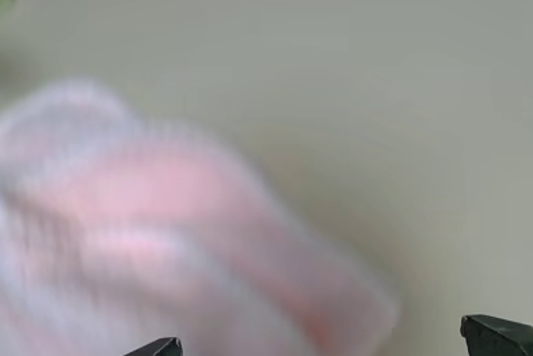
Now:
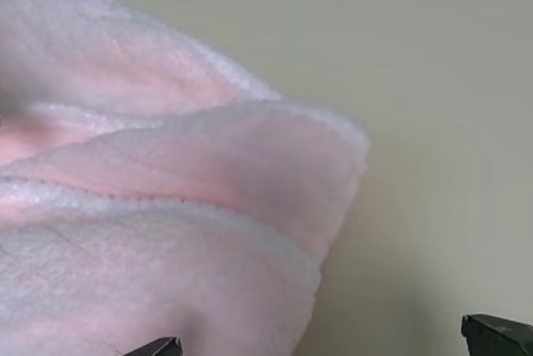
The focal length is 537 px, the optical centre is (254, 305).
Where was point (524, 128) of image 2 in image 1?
[468, 242]
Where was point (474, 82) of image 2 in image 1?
[428, 197]
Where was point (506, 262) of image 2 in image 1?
out of view
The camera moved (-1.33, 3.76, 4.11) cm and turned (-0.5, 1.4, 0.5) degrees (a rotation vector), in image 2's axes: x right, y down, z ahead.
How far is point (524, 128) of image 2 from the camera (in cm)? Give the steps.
Match in image 1: (468, 242)
Lens distortion: small
Without the rotation = (468, 242) rotated by (0.5, -1.4, -0.5) degrees = (453, 236)
Parallax in y = 236 - 128 = 108 px
Pixels from centre = 236 - 305 = -69 px
Depth = (focal length * move down - pixels from centre * move ahead) / parallax = (537 * 3.76 - (-69) * 4.11) / 108 = (2019.12 - (-283.59)) / 108 = 2302.71 / 108 = 21.3 cm
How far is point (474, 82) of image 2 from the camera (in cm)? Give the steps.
Match in image 1: (428, 197)
Lens distortion: small
Without the rotation = (428, 197) rotated by (0.5, -1.4, -0.5) degrees = (413, 192)
Parallax in y = 192 - 82 = 110 px
Pixels from centre = 192 - 305 = -113 px
Depth = (focal length * move down - pixels from centre * move ahead) / parallax = (537 * 3.76 - (-113) * 4.11) / 110 = (2019.12 - (-464.43)) / 110 = 2483.55 / 110 = 22.6 cm
